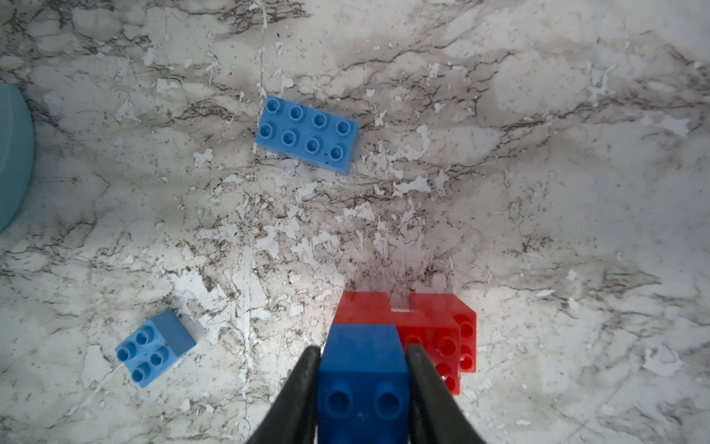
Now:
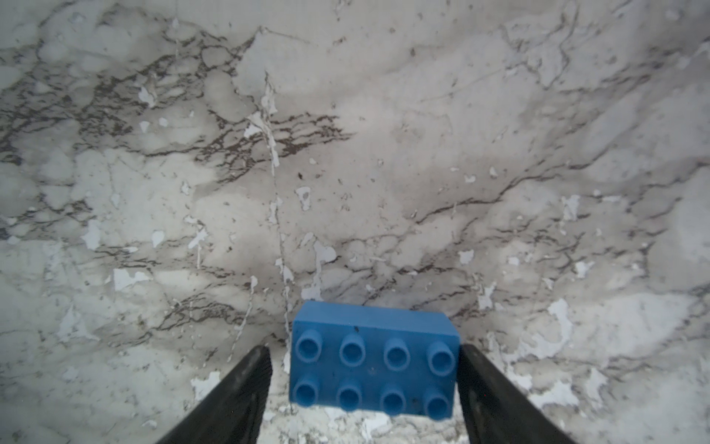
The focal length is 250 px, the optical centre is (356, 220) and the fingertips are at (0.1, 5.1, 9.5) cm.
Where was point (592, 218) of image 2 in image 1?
[445, 77]
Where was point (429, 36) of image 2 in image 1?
out of view
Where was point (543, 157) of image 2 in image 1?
[420, 39]
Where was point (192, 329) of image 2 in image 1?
[199, 120]
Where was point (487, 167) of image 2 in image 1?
[387, 41]
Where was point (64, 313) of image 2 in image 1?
[122, 102]
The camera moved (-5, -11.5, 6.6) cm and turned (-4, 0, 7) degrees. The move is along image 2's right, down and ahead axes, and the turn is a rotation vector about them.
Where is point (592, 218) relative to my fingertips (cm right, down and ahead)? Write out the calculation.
Match in image 1: (445, 77)
Lens distortion: small, but non-square pixels can throw off triangulation
Depth ≈ 10.7 cm
Right of the camera = (x - centre x) · depth / focal length = (592 - 356) · 10.7 / 250 = 10.1 cm
Down from the camera = (y - centre y) · depth / focal length = (218 - 220) · 10.7 / 250 = -0.1 cm
Offset = (right, down, depth) - fingertips = (10.1, -0.1, 10.7) - (0.1, 5.1, 9.5) = (10.0, -5.2, 1.2) cm
Would closing now pinch that exact spot? no
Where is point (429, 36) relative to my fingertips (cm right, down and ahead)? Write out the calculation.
Match in image 1: out of view, so can't triangulate
Depth ≈ 10.5 cm
Right of the camera ≈ 3.1 cm
Down from the camera ≈ -7.3 cm
Offset = (right, down, depth) - fingertips = (3.1, -7.3, 10.5) - (0.1, 5.1, 9.5) = (3.0, -12.4, 1.0) cm
Would closing now pinch that exact spot? no
